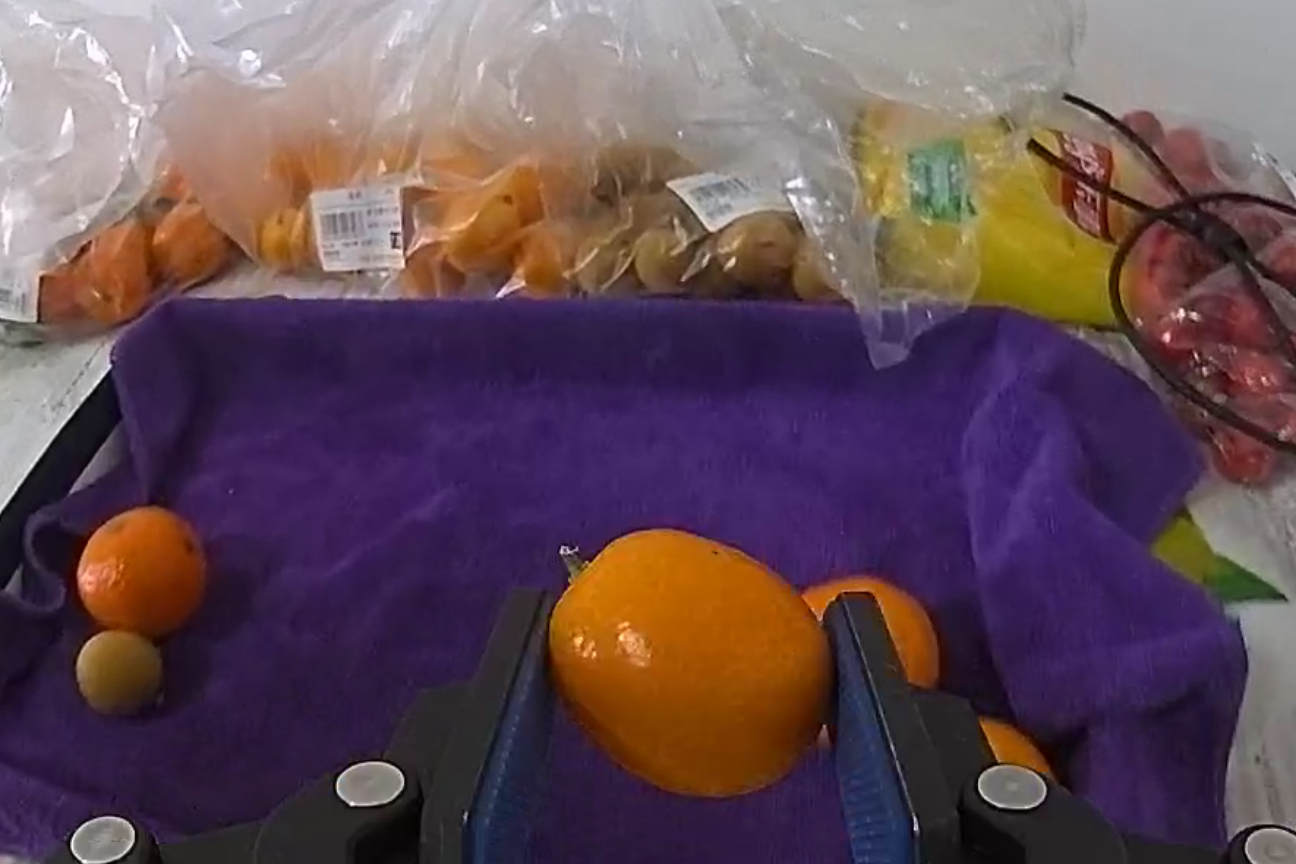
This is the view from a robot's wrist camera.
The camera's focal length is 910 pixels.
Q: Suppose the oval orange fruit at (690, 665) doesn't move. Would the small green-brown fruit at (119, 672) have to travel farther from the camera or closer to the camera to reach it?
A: Closer
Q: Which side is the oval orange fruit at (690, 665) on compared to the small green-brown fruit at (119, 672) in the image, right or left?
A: Right
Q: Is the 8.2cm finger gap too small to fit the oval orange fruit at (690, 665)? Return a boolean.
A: False
